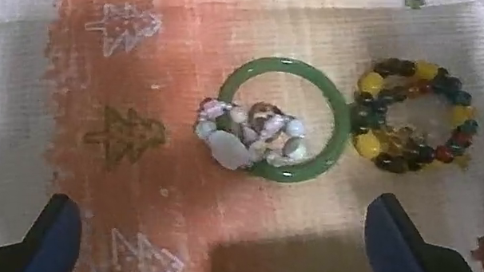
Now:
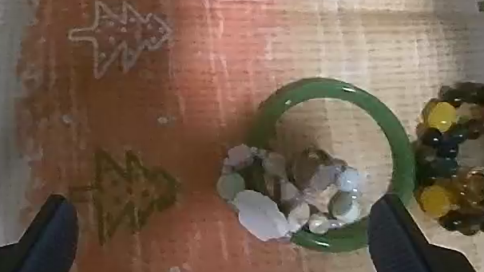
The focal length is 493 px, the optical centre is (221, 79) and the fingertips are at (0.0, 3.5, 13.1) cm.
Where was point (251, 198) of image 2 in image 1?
[221, 137]
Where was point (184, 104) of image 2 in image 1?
[170, 76]
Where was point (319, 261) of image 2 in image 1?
[276, 189]
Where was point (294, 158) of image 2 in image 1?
[254, 111]
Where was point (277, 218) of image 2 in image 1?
[241, 152]
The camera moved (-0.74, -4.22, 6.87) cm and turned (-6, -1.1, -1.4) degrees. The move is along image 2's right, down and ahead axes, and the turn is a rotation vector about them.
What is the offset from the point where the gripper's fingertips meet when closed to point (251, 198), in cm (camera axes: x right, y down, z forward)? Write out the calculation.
In image 1: (221, 137)
Lens distortion: small
With the camera's turn undone = (221, 137) rotated by (6, 1.1, 1.4) degrees = (230, 85)
Shift in y = 85 - 198 = -113 px
Pixels from centre = 85 - 79 = 6 px
Depth = (focal length * move down - pixels from centre * move ahead) / shift = (493 * (-4.22) - 6 * 6.87) / (-113) = (-2080.46 - 41.22) / (-113) = -2121.68 / (-113) = 18.8 cm
Right of the camera = (x - centre x) * depth / focal length = (251 - 221) * 18.8 / 493 = 1.1 cm
Down from the camera = (y - centre y) * depth / focal length = (198 - 79) * 18.8 / 493 = 4.5 cm
Offset = (right, down, depth) - fingertips = (1.1, 4.5, 18.8) - (0.0, 3.5, 13.1) = (1.1, 1.0, 5.7) cm
Would the fingertips close on that exact spot? no
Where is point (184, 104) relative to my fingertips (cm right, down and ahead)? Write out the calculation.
In image 1: (170, 76)
Lens distortion: small
With the camera's turn undone = (170, 76) rotated by (6, 1.1, 1.4) degrees = (180, 23)
Shift in y = 23 - 104 = -81 px
Pixels from centre = 23 - 79 = -56 px
Depth = (focal length * move down - pixels from centre * move ahead) / shift = (493 * (-4.22) - (-56) * 6.87) / (-81) = (-2080.46 - (-384.72)) / (-81) = -1695.74 / (-81) = 20.9 cm
Right of the camera = (x - centre x) * depth / focal length = (184 - 221) * 20.9 / 493 = -1.6 cm
Down from the camera = (y - centre y) * depth / focal length = (104 - 79) * 20.9 / 493 = 1.1 cm
Offset = (right, down, depth) - fingertips = (-1.6, 1.1, 20.9) - (0.0, 3.5, 13.1) = (-1.6, -2.4, 7.8) cm
Would the fingertips close on that exact spot? no
